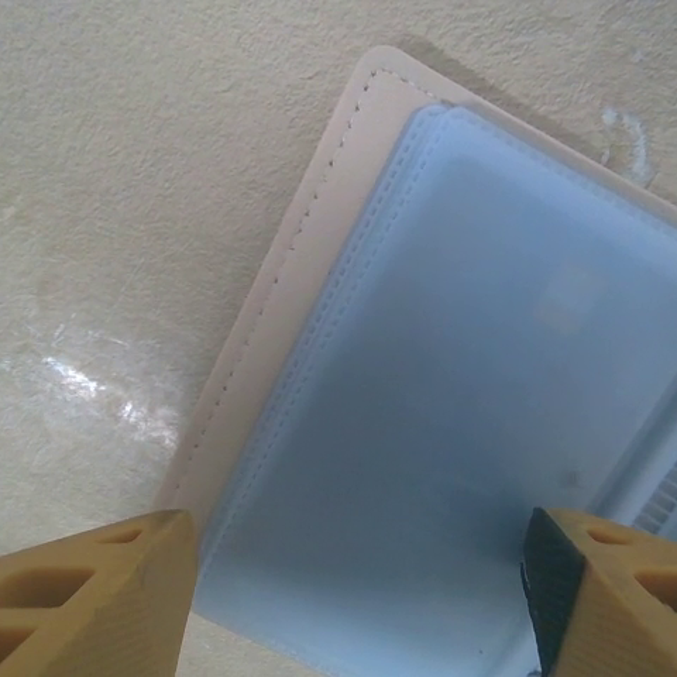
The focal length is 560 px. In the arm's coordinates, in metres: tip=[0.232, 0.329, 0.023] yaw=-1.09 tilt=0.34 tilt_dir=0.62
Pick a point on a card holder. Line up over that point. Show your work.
Card holder: at (478, 423)
Going straight down, the gripper lands at: (366, 517)
Error right in the image ≈ 0.020 m
Error up in the image ≈ 0.018 m
Image right, in the arm's axes = (cos(yaw), sin(yaw)) = (cos(-1.09), sin(-1.09)) = (0.462, -0.887)
Image up, in the arm's axes = (-sin(yaw), cos(yaw)) = (0.887, 0.462)
Move = error right × image right + error up × image up = 0.020 × (0.462, -0.887) + 0.018 × (0.887, 0.462) = (0.025, -0.009) m
Goal = tip + move = (0.232, 0.329) + (0.025, -0.009) = (0.257, 0.320) m
Distance to move = √(0.025² + (-0.009)²) = 0.027 m
Lined up before moving (within 0.02 m)? 0.027 ≥ 0.02, so no
